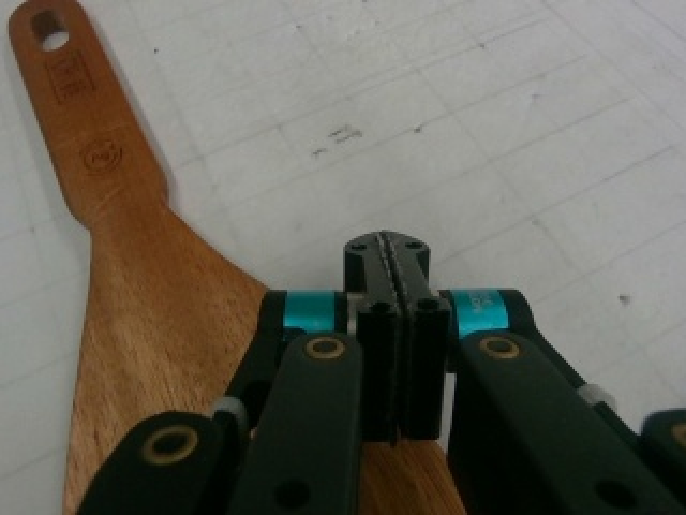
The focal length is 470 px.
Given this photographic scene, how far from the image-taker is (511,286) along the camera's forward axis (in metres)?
0.110

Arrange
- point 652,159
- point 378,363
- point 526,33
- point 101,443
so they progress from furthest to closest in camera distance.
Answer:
1. point 526,33
2. point 652,159
3. point 101,443
4. point 378,363

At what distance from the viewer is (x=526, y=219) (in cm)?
11.8

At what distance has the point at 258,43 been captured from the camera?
148mm

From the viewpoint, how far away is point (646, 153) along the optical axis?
12.6cm

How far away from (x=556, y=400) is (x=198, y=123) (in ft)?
0.384

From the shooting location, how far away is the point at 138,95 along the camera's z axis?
0.139 m

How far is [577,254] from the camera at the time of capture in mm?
113

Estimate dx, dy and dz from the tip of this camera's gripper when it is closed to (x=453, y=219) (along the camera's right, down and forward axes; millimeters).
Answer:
(21, -16, 6)

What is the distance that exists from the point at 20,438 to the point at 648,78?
18.8 cm

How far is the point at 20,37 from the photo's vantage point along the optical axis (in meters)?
0.147

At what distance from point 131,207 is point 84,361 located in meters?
0.040

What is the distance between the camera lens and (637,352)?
103 millimetres

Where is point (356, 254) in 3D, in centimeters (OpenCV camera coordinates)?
(0.3, -0.1, 8.9)

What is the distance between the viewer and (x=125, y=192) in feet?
0.399

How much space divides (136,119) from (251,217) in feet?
0.165

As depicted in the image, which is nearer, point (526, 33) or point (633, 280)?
point (633, 280)

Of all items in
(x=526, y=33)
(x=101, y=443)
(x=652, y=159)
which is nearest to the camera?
(x=101, y=443)

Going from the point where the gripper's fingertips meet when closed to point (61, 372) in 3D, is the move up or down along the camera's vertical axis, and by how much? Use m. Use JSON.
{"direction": "down", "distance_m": 0.019}

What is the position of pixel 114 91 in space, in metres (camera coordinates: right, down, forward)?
(-0.068, -0.050, 0.137)

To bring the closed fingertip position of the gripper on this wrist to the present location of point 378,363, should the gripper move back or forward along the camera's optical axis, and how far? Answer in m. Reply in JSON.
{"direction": "back", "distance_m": 0.040}

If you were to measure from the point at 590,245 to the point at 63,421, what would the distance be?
127mm

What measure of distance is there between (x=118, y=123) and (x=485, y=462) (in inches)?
5.02

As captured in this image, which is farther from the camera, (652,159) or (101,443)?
(652,159)

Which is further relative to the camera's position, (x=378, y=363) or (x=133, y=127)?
(x=133, y=127)

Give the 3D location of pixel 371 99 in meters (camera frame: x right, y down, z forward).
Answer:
(0.008, -0.046, 0.137)

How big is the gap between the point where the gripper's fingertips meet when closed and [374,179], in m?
0.030
